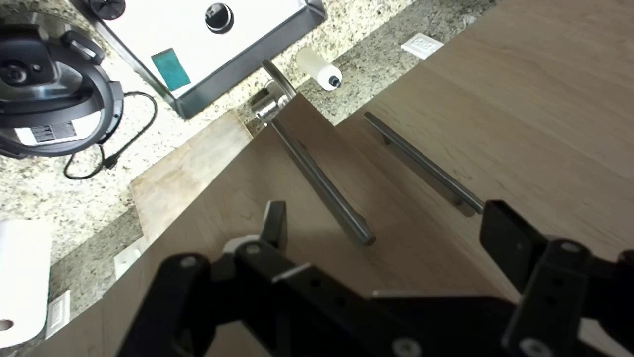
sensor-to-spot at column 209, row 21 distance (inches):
41.8
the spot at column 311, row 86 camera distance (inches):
43.2
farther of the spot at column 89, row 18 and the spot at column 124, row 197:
spot at column 124, row 197
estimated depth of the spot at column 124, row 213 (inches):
43.6
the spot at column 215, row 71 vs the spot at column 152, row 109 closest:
spot at column 152, row 109
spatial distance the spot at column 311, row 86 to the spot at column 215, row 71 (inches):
12.3
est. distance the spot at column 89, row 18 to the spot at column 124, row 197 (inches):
19.4
